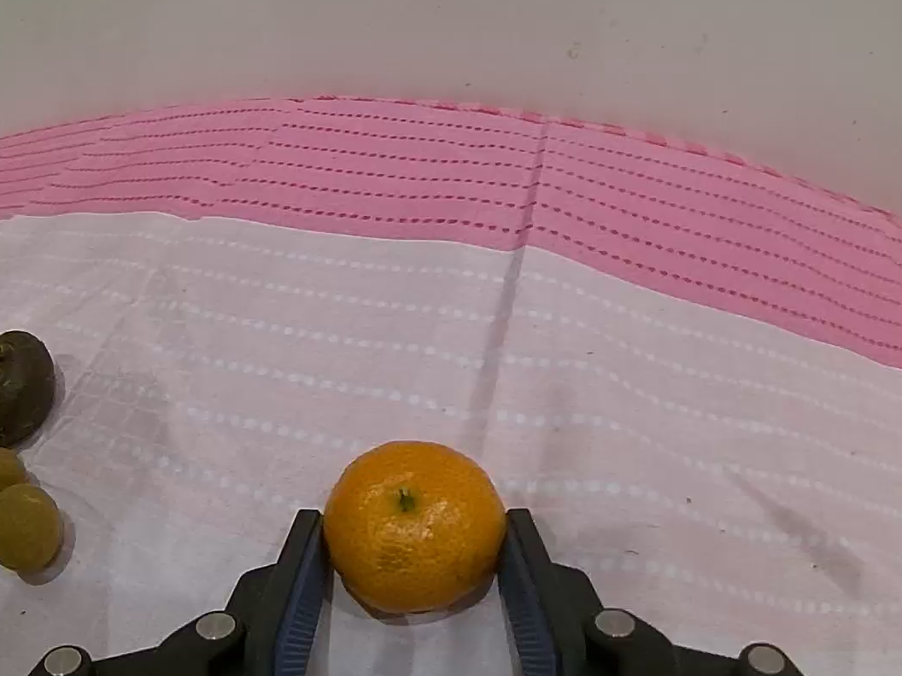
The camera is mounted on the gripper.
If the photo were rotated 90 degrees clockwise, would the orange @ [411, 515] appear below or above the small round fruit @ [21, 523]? Below
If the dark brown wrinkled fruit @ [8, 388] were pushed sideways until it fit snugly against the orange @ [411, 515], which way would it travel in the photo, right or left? Right
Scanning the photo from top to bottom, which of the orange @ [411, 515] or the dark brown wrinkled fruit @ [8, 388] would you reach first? The dark brown wrinkled fruit
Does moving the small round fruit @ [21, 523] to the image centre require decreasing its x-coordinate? No
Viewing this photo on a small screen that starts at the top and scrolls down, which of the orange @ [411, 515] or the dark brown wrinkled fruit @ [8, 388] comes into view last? The orange
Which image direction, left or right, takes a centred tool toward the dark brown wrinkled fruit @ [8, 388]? Left
